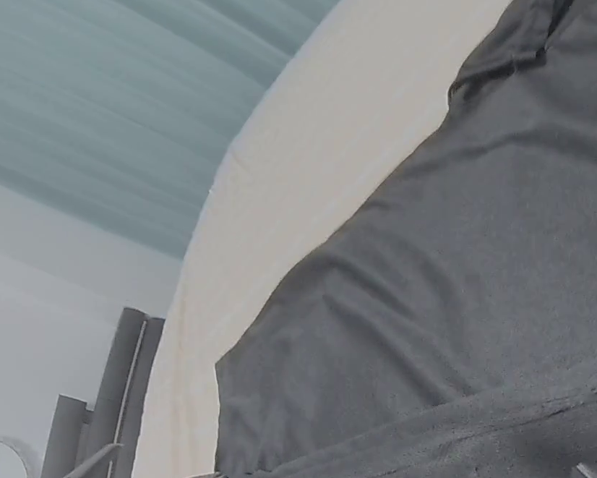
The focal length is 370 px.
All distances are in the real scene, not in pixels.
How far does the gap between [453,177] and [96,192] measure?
246.1 cm

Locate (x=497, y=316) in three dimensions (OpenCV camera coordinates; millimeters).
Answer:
(94, 36, 157)

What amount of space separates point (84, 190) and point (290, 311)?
2361 mm

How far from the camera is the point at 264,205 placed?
2.021 ft

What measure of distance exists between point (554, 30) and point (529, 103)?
0.195 ft

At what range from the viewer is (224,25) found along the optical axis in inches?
59.13

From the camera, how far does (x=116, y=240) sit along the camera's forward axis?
2.51m

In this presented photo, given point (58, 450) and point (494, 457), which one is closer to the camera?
point (494, 457)

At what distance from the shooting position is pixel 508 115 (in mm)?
204

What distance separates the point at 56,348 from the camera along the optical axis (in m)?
2.09

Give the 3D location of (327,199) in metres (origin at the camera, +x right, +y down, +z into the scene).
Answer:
(0.030, -0.042, 0.404)

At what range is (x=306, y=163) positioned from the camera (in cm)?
52.4

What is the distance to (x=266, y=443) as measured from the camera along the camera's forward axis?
0.942 feet

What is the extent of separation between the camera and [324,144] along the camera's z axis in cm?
49.2

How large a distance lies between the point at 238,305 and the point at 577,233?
1.456 ft

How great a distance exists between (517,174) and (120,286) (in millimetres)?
2573

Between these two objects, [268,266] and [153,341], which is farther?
[153,341]

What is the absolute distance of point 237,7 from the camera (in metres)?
1.44

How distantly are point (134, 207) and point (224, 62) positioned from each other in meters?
1.15

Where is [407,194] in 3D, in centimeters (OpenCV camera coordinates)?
(7.8, -3.3, 26.2)

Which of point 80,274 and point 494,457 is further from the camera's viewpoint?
point 80,274

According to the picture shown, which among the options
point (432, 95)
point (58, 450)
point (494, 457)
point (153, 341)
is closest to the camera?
point (494, 457)

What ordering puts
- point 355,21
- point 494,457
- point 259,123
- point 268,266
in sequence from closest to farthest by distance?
point 494,457 < point 268,266 < point 355,21 < point 259,123
